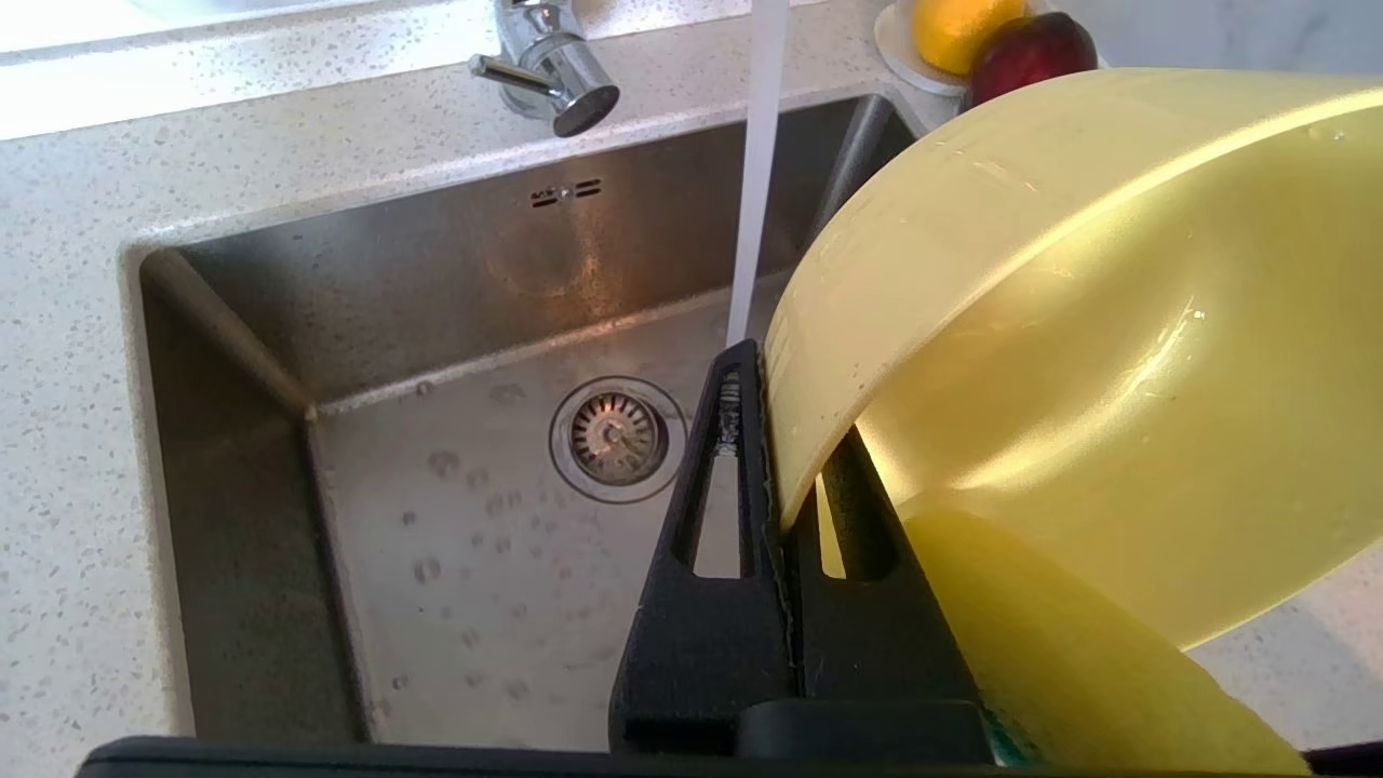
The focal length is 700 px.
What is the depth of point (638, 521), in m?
0.58
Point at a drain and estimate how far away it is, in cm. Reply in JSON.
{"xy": [617, 439], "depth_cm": 61.3}
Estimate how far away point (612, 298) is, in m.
0.59
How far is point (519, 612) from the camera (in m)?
0.54
